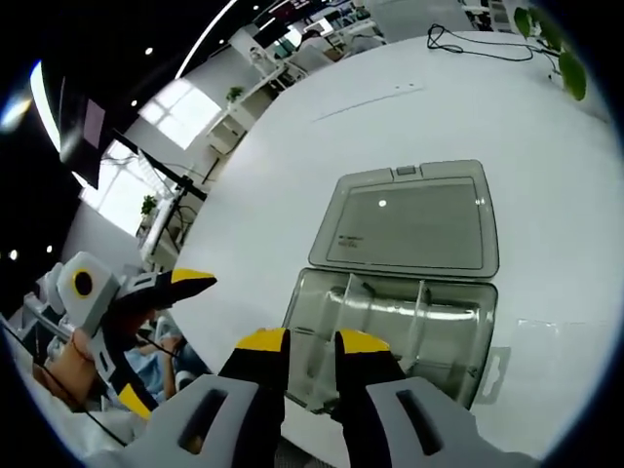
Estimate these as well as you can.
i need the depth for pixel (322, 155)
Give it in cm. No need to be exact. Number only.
35
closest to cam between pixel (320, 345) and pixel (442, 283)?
pixel (442, 283)
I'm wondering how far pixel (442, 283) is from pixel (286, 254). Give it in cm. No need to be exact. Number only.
21
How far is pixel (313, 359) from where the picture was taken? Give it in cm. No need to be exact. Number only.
18
